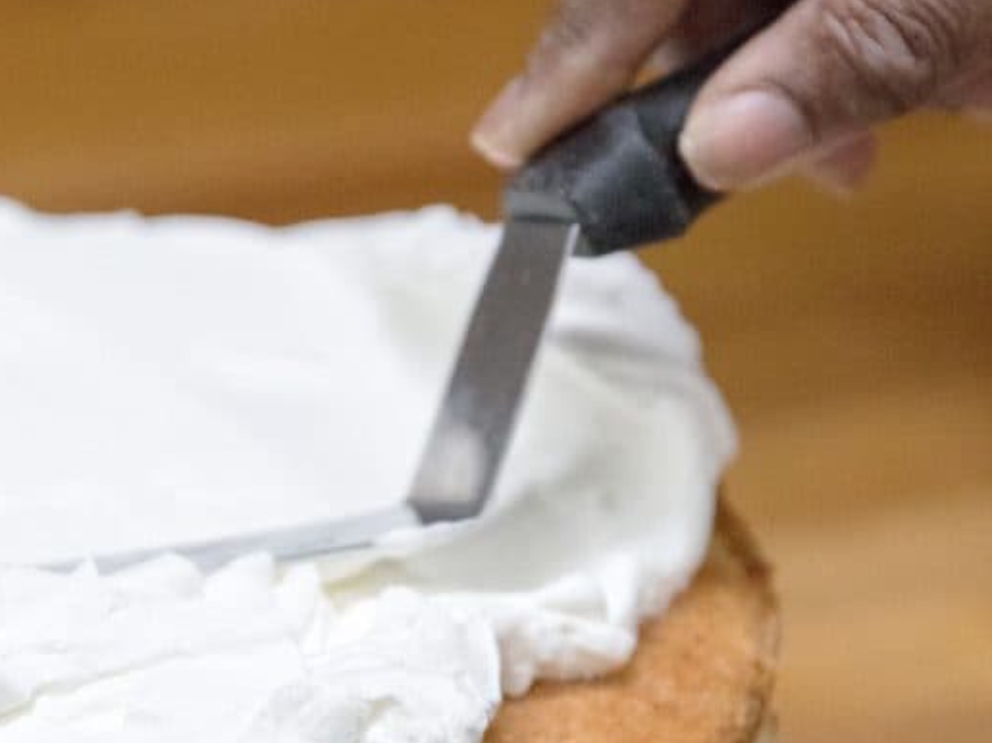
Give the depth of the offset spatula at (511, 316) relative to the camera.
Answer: From the viewpoint of this photo, the offset spatula at (511, 316) is 29.0in away.
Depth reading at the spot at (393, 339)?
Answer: The z-distance from the camera to the spot at (393, 339) is 31.2in.
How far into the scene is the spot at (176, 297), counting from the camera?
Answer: Measured from the camera, the spot at (176, 297) is 31.6in away.
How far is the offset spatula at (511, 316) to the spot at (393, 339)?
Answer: From the offset spatula at (511, 316) to the spot at (393, 339) it is 2.2in.
